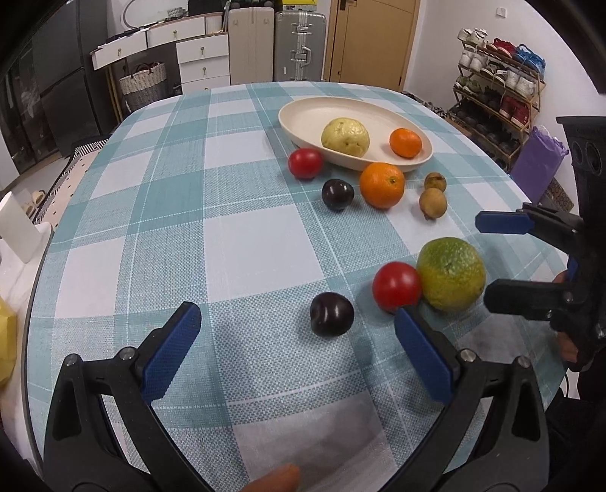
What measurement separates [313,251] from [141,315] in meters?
0.128

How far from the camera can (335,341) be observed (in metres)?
0.125

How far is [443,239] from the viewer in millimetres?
129

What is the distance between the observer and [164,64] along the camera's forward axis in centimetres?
108.3

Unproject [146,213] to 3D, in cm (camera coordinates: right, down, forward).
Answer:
(-13.6, -2.1, 17.8)

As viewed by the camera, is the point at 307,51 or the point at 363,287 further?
the point at 307,51

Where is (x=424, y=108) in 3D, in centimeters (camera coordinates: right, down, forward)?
(31.8, -32.0, 44.8)

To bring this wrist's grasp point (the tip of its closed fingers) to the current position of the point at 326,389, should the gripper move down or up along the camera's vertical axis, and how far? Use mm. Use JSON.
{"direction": "down", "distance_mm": 48}

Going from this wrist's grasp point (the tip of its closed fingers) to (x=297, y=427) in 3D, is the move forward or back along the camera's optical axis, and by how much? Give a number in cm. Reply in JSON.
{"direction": "back", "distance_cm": 3.9}

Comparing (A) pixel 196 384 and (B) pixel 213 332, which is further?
(B) pixel 213 332

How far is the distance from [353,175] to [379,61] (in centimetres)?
236.6

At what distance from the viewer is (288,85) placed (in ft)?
1.424

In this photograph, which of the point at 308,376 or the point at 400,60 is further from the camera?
the point at 400,60

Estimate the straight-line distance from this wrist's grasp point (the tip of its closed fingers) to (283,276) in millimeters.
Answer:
24

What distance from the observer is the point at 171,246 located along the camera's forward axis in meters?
0.159

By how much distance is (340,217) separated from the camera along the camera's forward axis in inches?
7.38

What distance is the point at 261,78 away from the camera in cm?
132.5

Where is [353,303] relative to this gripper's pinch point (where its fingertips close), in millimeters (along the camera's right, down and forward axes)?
(36, 8, 10)

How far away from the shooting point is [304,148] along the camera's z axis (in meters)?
0.220

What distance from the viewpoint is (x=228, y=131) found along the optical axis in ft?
0.907

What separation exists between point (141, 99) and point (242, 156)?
1.579 meters

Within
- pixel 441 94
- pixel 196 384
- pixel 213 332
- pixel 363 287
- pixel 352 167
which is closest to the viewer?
pixel 196 384

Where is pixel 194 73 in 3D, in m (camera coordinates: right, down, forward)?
(-0.674, -1.086, 1.156)

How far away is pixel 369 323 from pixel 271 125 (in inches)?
10.66

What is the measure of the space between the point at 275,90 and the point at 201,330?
45.7cm

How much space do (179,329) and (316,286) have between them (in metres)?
0.089

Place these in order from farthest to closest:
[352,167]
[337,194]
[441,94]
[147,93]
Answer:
[441,94], [147,93], [352,167], [337,194]
